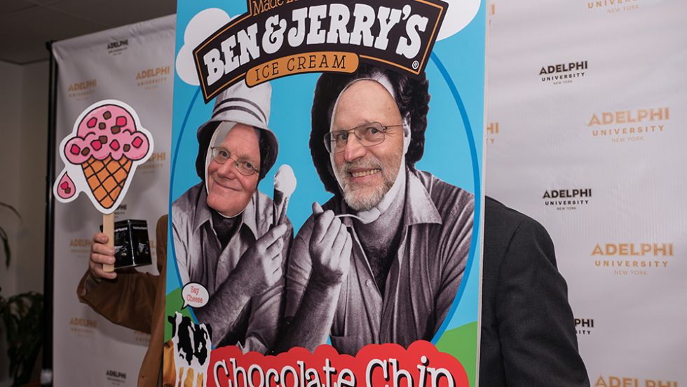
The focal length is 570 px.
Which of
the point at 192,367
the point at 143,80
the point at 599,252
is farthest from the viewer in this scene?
the point at 143,80

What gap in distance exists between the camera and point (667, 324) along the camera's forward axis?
1.95 metres

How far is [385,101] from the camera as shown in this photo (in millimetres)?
1441

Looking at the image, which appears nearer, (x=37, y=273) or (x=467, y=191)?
(x=467, y=191)

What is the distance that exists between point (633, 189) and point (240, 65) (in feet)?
4.62

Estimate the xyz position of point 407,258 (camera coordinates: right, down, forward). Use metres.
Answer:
(0.16, 0.16, 1.39)

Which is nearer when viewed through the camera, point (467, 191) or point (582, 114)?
point (467, 191)

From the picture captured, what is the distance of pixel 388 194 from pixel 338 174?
0.16 m

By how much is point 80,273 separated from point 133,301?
3.68 feet

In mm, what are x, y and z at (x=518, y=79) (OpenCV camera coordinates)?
(685, -446, 2248)

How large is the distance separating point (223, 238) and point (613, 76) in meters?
1.48

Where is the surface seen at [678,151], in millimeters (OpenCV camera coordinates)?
(1139, -142, 1949)

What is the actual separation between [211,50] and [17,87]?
419 cm

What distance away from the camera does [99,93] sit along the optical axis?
10.5 ft

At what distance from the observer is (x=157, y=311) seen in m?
1.99

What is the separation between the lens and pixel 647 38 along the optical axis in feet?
6.60

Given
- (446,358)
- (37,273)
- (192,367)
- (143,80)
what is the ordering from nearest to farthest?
1. (446,358)
2. (192,367)
3. (143,80)
4. (37,273)

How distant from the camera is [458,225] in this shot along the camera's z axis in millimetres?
1331

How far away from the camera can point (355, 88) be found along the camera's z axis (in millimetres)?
1490

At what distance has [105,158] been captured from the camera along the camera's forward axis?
1.91 meters

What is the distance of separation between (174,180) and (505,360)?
1.13 meters

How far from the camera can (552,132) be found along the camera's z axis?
216 cm

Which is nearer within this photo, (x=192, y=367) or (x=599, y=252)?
(x=192, y=367)
